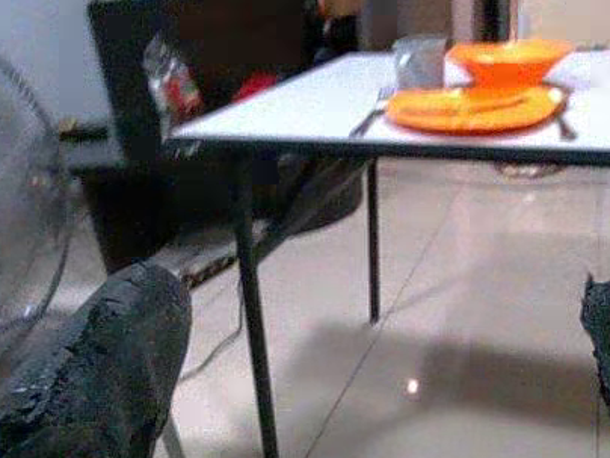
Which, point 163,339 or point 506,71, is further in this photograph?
point 506,71

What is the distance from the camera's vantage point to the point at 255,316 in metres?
0.97

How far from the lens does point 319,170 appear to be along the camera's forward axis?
3.200 feet

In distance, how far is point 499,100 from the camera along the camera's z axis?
0.78 meters

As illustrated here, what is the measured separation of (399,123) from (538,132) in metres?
0.17

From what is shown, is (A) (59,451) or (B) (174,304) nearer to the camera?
(A) (59,451)

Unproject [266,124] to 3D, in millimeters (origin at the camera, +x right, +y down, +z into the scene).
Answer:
(-53, -143, 857)

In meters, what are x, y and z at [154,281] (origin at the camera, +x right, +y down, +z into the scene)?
(-0.022, 0.008, 0.093)

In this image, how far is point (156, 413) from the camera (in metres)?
0.09

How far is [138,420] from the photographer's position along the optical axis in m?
0.08

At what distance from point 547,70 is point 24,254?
721 mm

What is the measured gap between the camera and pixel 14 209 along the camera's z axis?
752mm

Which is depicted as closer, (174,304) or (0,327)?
(174,304)

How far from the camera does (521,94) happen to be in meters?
0.79

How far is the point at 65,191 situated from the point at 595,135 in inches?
25.78

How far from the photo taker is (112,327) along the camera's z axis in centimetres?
7.8

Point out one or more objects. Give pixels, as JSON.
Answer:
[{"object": "dark cabinet", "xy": [206, 62]}]

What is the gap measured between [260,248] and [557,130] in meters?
0.47
